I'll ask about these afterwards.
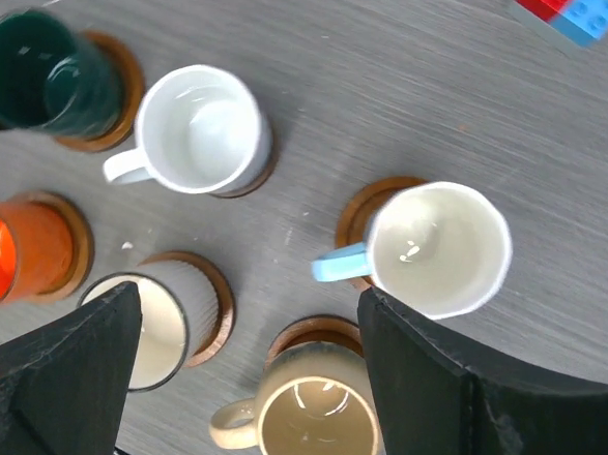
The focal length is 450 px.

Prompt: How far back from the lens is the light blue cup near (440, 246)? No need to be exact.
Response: 0.29 meters

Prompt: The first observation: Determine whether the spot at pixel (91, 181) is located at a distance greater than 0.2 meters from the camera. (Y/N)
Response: Y

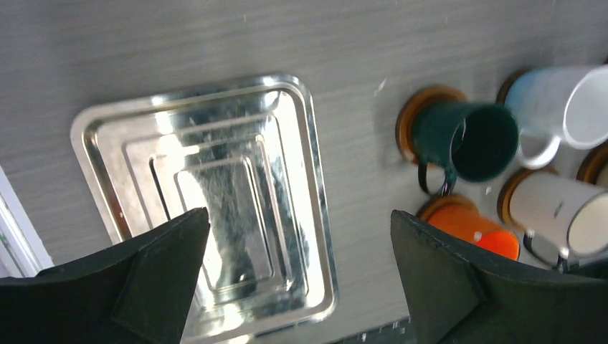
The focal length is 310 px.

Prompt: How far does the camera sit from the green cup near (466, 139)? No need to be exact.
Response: 0.40 meters

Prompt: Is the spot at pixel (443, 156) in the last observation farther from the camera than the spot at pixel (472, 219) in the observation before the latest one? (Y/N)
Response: Y

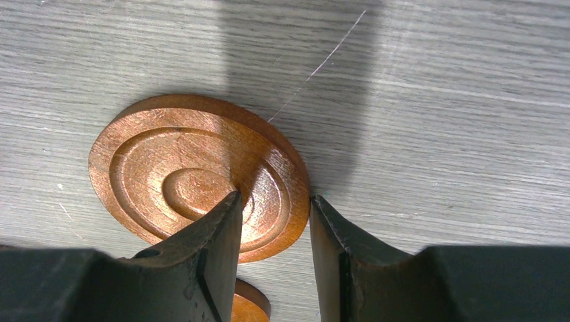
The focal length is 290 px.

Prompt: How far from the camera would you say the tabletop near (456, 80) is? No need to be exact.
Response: 0.11 meters

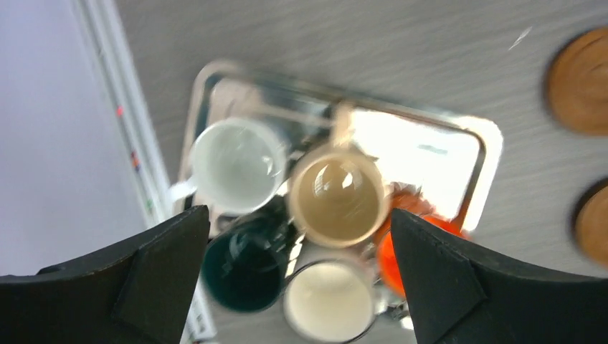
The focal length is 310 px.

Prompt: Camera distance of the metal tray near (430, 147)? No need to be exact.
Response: 0.35 meters

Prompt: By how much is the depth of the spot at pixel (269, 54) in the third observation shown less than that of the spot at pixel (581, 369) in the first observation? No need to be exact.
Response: 0.29 meters

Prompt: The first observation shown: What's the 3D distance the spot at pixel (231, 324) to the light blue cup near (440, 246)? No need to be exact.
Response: 0.20 meters

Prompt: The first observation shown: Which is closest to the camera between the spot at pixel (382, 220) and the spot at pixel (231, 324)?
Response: the spot at pixel (382, 220)

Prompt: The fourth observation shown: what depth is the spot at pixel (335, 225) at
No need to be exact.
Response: 0.29 meters

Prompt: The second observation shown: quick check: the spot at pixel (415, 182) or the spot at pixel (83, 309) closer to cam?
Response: the spot at pixel (83, 309)

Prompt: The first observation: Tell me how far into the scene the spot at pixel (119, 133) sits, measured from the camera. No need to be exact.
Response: 0.40 meters

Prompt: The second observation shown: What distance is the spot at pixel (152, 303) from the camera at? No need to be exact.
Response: 0.09 meters

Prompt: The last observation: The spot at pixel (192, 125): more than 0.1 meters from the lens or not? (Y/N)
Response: Y

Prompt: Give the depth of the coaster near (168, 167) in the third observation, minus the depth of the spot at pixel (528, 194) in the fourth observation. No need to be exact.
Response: -0.21 meters

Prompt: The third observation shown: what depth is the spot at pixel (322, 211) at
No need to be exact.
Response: 0.11 meters

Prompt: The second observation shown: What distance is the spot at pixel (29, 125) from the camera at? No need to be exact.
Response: 0.32 meters

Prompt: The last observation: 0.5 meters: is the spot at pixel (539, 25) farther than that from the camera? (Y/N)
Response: N

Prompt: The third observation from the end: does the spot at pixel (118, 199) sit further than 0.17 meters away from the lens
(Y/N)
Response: Y

